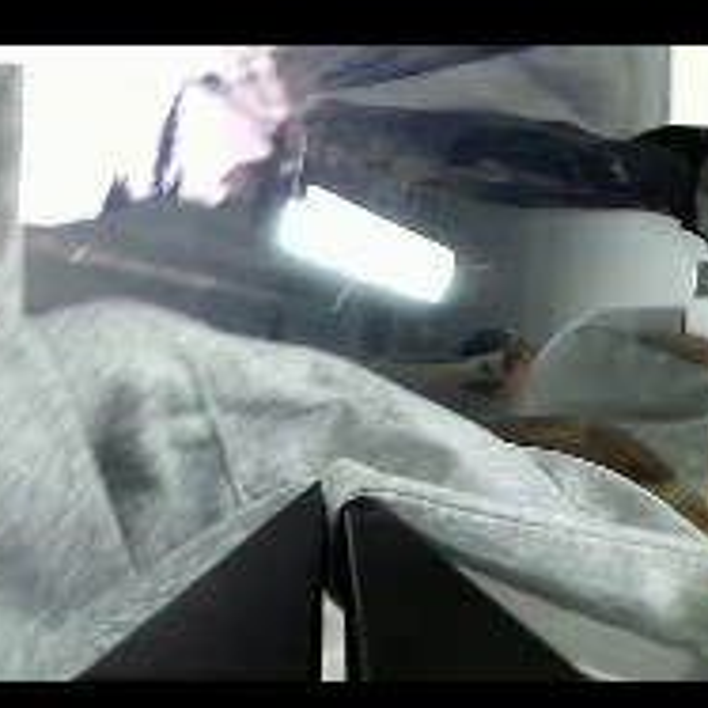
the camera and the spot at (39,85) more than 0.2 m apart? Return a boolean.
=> true
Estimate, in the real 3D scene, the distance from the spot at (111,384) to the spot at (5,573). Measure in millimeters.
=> Best guess: 78 mm.
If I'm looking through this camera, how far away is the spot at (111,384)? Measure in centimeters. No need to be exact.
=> I'd estimate 34 cm.
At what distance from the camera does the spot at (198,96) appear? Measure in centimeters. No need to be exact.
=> About 41 cm from the camera.
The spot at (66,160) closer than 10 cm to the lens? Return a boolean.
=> false
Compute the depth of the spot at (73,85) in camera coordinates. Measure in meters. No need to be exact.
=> The camera is 0.36 m from the spot at (73,85).
